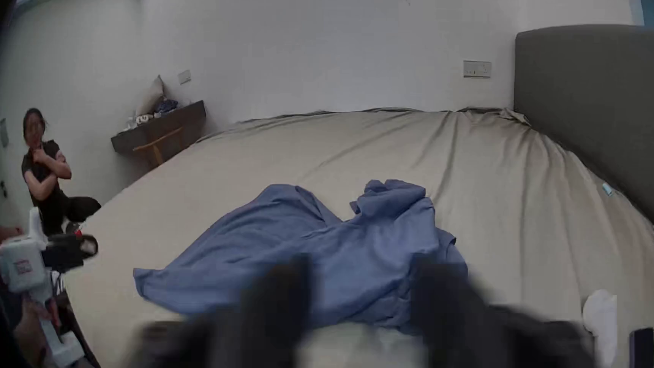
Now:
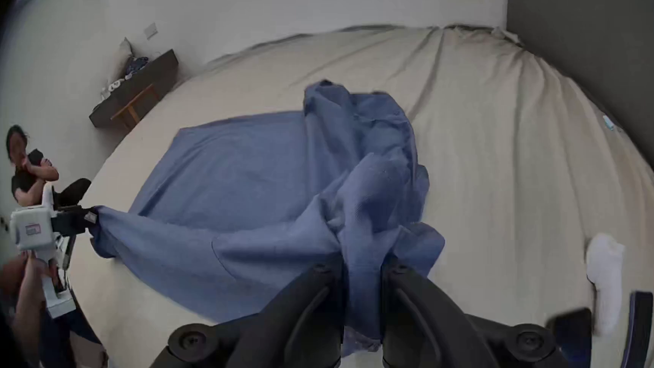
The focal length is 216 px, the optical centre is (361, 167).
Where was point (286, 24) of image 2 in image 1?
[313, 99]
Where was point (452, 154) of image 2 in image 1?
[469, 235]
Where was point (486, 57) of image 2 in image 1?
[496, 141]
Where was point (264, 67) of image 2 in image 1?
[294, 140]
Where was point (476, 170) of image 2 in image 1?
[490, 248]
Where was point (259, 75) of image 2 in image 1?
[290, 148]
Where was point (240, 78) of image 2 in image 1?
[270, 146]
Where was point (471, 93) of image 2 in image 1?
[484, 179]
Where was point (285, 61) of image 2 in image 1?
[313, 137]
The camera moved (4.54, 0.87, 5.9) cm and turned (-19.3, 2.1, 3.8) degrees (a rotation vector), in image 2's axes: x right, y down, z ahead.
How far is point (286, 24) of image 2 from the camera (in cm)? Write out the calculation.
Same point in image 1: (313, 99)
Lens distortion: too large to triangulate
Estimated depth ~ 103.6 cm
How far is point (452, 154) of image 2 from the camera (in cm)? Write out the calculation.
Same point in image 1: (469, 235)
Lens distortion: too large to triangulate
Estimated depth ~ 31.7 cm
